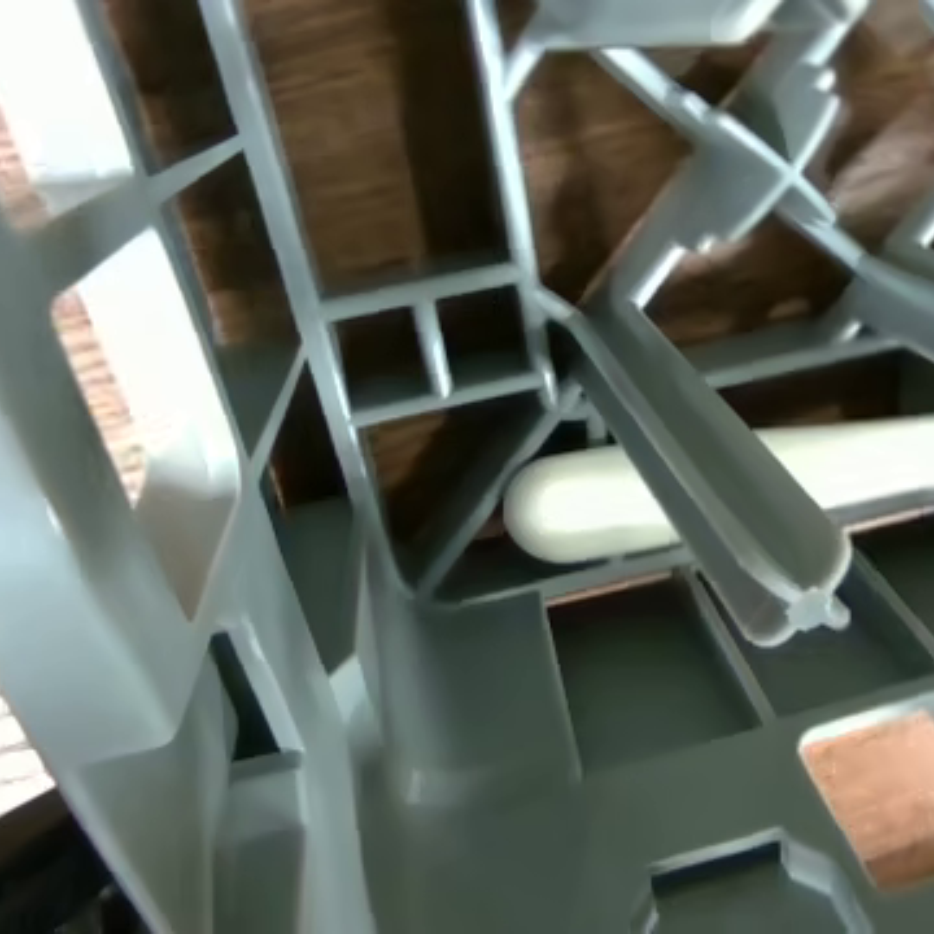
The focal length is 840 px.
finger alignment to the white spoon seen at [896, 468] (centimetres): 6 right / 0 up
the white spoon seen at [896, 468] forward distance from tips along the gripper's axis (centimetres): 7
